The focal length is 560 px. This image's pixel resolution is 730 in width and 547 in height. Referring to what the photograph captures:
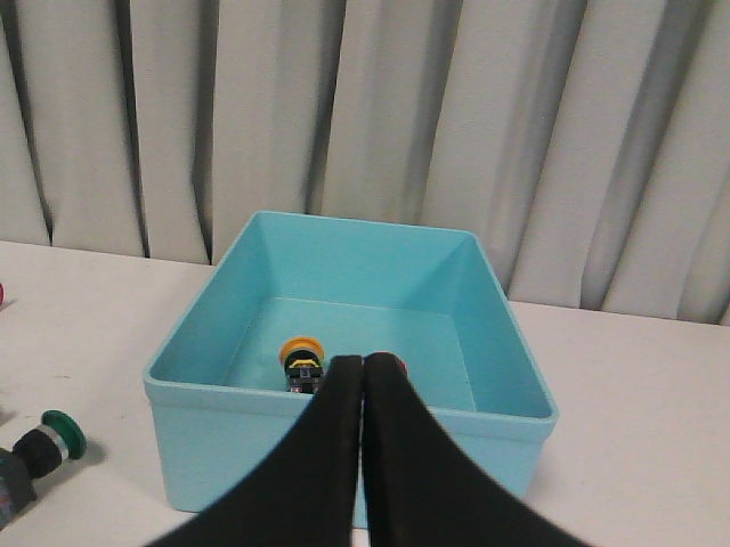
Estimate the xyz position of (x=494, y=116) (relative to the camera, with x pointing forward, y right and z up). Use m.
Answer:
(0.578, 0.129, 0.149)

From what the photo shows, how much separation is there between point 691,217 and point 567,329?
0.580 feet

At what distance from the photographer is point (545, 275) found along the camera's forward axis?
65.9cm

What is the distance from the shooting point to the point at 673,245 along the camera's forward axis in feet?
2.042

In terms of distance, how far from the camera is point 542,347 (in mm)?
589

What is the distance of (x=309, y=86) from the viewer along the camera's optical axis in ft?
1.883

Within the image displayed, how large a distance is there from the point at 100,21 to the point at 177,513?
1.519 feet

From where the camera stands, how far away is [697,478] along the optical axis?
436 mm

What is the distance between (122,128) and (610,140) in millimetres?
515

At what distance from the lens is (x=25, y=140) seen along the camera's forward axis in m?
0.624

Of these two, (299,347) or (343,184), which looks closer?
(299,347)

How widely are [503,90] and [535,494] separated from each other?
1.231 ft

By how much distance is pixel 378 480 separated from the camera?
79 mm

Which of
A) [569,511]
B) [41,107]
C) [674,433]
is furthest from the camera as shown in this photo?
[41,107]

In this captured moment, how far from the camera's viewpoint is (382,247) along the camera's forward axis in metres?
0.592

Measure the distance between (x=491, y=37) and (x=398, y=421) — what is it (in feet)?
1.723

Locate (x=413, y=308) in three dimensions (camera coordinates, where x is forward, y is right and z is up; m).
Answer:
(0.618, 0.049, -0.052)

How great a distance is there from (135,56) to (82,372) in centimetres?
31.1

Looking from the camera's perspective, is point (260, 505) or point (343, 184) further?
point (343, 184)

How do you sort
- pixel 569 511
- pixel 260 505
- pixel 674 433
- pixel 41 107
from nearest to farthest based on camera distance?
pixel 260 505 → pixel 569 511 → pixel 674 433 → pixel 41 107

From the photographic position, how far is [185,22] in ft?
1.785

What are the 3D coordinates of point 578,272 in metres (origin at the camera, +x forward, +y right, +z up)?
(0.654, 0.245, -0.013)

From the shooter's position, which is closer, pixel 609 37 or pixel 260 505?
pixel 260 505
